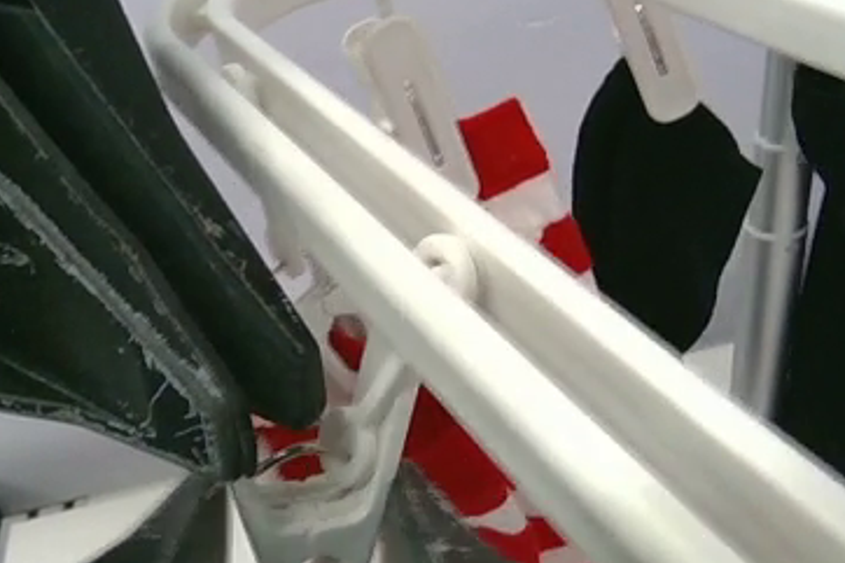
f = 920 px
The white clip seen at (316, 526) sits 2.2 cm from the gripper's fingertips.
